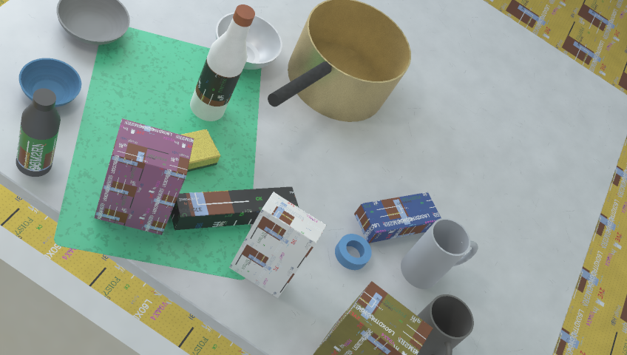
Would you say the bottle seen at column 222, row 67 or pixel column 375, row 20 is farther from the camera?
Pixel column 375, row 20.
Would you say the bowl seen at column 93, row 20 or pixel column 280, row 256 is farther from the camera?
The bowl seen at column 93, row 20.
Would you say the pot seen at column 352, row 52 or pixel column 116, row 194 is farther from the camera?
The pot seen at column 352, row 52.
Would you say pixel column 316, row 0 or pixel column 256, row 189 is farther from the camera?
Pixel column 316, row 0.
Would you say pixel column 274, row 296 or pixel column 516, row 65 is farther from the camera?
Pixel column 516, row 65.
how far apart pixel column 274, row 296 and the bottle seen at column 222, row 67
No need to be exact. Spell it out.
Thirty-six centimetres.
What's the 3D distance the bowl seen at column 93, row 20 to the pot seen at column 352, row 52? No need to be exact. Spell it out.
Forty-nine centimetres.
